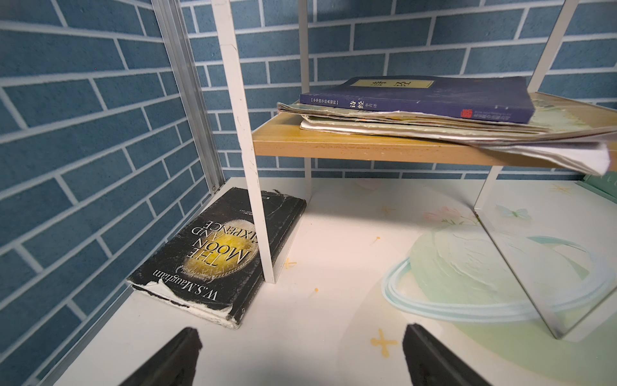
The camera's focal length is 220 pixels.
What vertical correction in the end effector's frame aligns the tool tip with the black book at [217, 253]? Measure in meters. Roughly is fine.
0.09 meters down.
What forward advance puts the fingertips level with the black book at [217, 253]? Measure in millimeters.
~163 millimeters.
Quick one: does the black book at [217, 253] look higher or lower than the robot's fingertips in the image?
Higher.
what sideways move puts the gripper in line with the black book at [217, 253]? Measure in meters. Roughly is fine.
0.11 meters to the left.
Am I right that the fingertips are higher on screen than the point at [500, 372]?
Yes.
